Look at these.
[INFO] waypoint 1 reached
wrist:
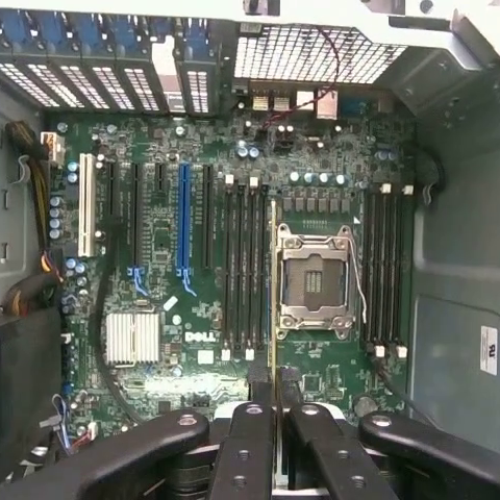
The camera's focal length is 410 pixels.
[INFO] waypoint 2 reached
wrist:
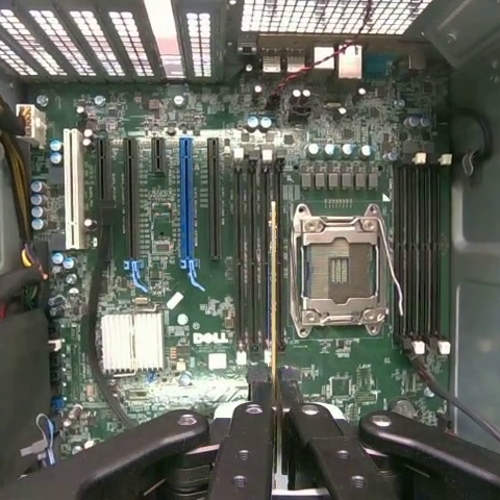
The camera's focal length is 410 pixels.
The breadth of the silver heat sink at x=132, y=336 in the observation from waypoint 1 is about 1.7 inches.
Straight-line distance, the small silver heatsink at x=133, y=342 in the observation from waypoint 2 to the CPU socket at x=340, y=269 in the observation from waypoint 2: 6.5 inches.
